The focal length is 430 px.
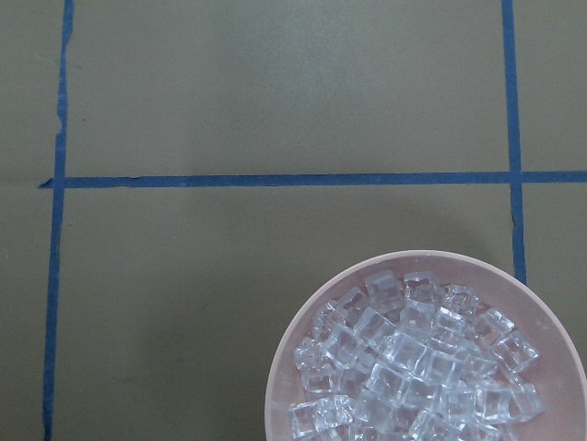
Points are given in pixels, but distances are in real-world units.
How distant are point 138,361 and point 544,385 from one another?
0.317 meters

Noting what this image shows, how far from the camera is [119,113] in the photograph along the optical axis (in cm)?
38.8

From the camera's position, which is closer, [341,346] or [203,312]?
[341,346]

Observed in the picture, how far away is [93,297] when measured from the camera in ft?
1.229

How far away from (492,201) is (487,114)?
0.253 ft

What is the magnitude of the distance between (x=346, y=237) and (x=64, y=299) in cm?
25.4

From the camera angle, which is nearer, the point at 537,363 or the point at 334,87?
the point at 537,363

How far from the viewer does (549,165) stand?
369 millimetres

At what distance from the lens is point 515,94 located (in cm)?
37.6

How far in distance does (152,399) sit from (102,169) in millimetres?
206

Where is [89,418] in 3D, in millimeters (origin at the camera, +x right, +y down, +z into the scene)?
(-175, 170, 366)

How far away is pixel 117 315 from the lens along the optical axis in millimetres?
373

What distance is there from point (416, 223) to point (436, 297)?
0.076 m

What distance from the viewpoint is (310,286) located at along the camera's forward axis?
369 mm

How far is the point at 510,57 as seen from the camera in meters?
0.378

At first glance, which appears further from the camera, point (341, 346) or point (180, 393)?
point (180, 393)

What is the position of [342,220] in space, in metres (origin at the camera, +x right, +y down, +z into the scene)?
(0.043, 0.000, 0.372)

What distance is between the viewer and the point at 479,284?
0.984ft

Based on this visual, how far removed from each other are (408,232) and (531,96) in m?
0.163

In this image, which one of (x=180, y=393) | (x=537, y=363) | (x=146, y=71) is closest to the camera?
(x=537, y=363)

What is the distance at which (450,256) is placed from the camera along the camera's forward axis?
10.66 inches

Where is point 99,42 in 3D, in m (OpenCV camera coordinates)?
(-0.179, -0.164, 0.394)

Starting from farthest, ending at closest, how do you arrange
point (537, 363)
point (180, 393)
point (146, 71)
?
1. point (146, 71)
2. point (180, 393)
3. point (537, 363)
